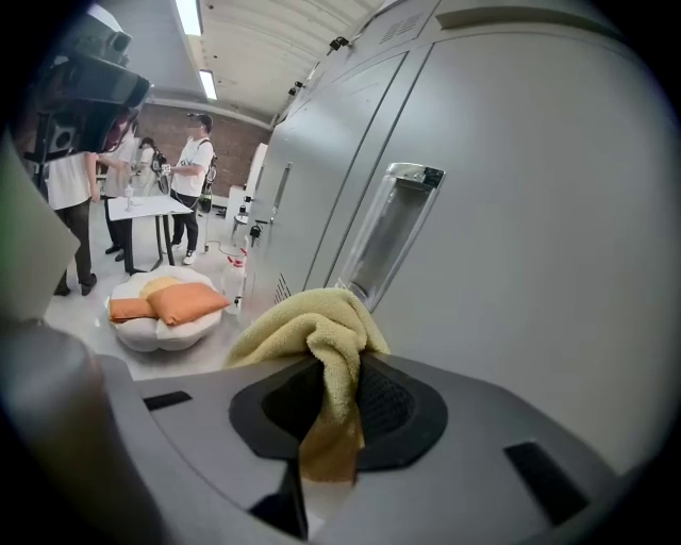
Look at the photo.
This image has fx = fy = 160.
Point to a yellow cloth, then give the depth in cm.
column 310, row 334, 10 centimeters
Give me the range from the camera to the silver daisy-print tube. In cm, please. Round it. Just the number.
not in the image
